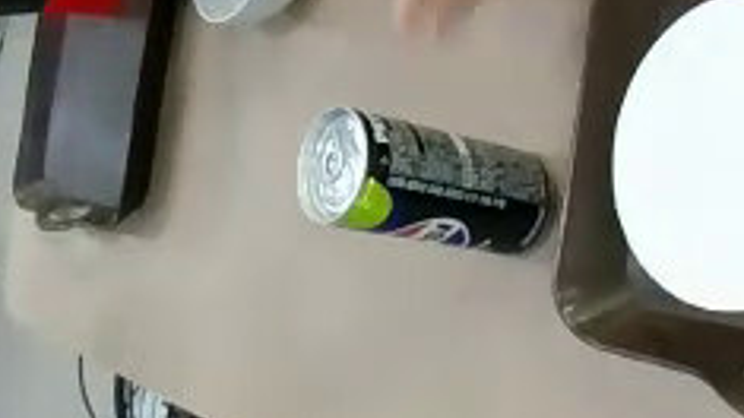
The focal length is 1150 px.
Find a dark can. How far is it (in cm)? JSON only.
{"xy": [400, 178], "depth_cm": 48.3}
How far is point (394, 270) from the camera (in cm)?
63.6
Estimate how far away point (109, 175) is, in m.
0.99
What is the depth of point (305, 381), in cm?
69.9
